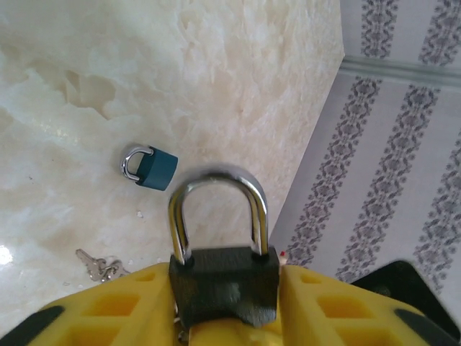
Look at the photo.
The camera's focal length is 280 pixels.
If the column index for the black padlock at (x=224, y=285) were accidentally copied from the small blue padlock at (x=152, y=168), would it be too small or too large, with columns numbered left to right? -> Too small
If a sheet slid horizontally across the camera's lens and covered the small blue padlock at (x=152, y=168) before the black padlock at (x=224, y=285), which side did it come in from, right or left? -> Left
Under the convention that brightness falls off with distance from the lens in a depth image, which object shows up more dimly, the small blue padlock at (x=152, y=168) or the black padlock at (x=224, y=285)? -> The small blue padlock
